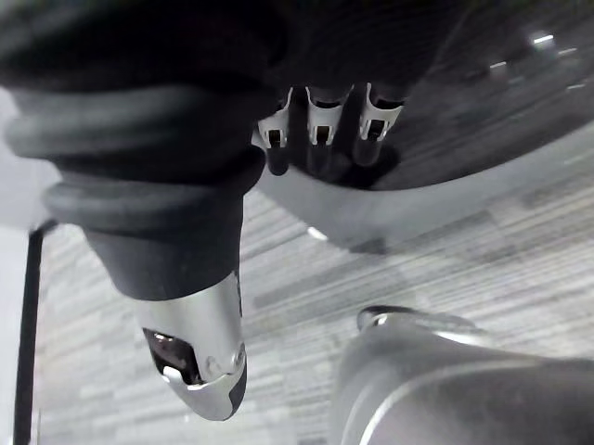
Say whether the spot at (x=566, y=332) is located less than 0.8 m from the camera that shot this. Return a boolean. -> true
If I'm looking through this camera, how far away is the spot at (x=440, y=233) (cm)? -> around 52.5 cm
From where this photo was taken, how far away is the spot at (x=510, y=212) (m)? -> around 0.486 m
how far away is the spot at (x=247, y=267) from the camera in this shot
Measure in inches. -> around 27.8 in
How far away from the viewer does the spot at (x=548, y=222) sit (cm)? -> around 45.9 cm
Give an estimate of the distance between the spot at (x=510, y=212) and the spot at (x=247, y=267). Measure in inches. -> around 21.7 in
